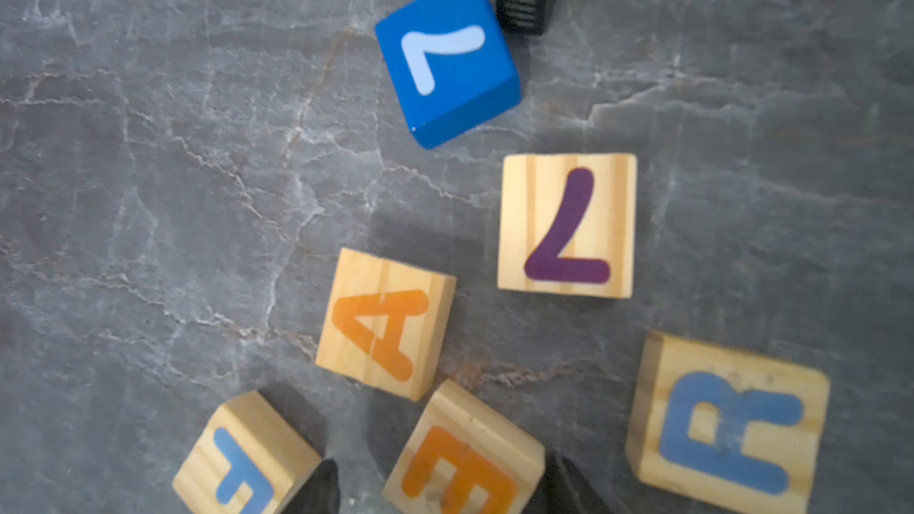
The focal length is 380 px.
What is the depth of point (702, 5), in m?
0.09
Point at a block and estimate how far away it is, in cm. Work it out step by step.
Pixel: (568, 196)
Endpoints: (500, 221), (634, 226)
Size in the image = sqrt((634 - 500)^2 + (226 - 221)^2) = 134 px
Physical size ≈ 2.9 cm
Depth = focal length * physical size / size in the image = 380 * 2.9 / 134 = 8.2 cm
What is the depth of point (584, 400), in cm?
9.4
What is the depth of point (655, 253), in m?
0.09
